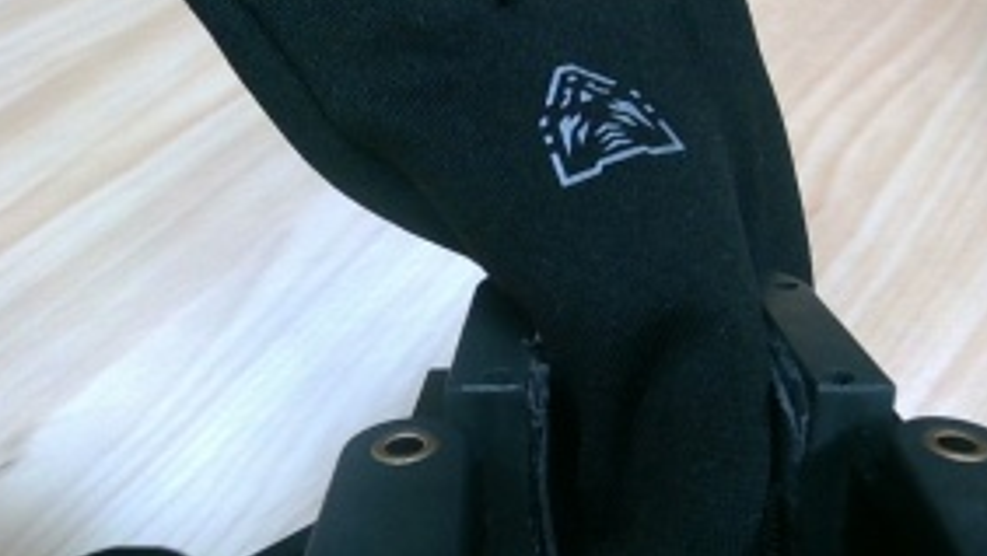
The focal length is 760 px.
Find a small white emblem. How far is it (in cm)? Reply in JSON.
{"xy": [607, 127], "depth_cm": 9.4}
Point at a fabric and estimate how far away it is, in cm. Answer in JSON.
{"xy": [614, 271], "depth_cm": 9.1}
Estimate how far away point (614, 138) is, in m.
0.093
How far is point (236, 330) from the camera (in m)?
0.234
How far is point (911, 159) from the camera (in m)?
0.296
